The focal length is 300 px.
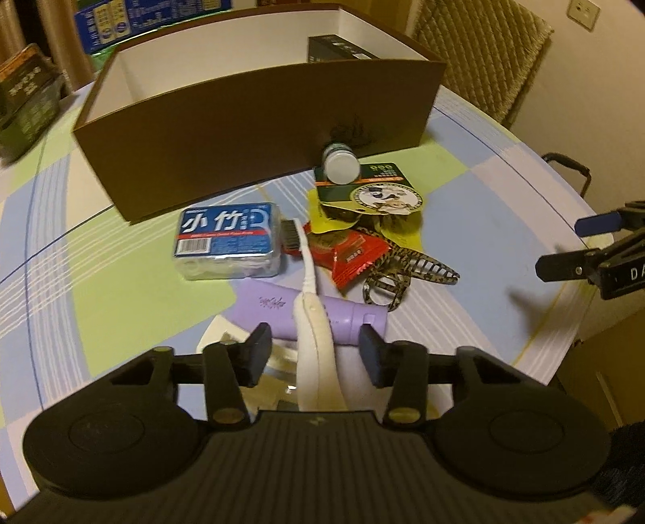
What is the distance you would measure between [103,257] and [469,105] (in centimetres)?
55.2

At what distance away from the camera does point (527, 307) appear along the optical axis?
0.758ft

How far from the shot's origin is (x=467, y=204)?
11.43 inches

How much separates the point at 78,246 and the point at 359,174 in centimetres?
30.4

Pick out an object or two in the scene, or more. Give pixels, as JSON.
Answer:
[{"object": "white toothbrush", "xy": [312, 323]}]

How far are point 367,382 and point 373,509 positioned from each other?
175 mm

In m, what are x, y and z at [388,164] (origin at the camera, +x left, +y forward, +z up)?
(-0.074, 0.300, 0.099)

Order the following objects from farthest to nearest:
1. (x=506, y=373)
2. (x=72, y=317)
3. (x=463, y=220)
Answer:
(x=463, y=220), (x=72, y=317), (x=506, y=373)

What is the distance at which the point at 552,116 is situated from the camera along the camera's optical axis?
0.594 metres

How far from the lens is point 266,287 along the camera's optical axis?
0.224 metres

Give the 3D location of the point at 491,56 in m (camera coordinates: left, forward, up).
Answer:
(-0.493, 0.606, 0.577)

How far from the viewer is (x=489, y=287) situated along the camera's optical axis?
0.241m

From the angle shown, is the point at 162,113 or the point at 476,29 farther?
the point at 476,29

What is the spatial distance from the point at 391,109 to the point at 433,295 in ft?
0.598

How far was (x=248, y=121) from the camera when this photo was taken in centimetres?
22.4

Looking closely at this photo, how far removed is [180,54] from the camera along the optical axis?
0.324 metres

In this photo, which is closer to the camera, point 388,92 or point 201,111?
point 201,111

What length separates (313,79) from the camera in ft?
0.692
